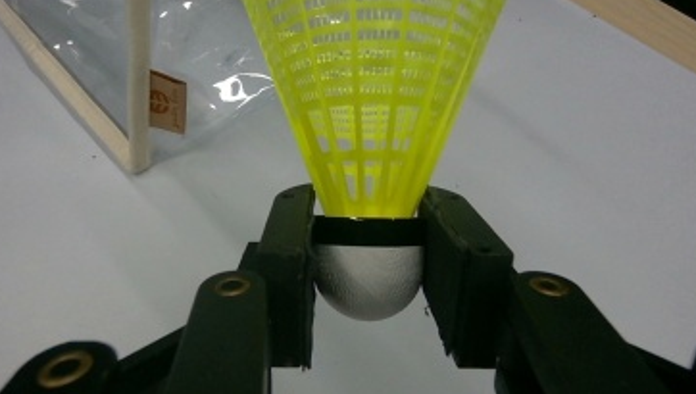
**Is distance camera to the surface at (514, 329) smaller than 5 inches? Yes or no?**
yes

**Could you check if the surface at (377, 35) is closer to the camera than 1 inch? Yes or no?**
no

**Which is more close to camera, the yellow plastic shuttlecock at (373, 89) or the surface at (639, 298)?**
the yellow plastic shuttlecock at (373, 89)

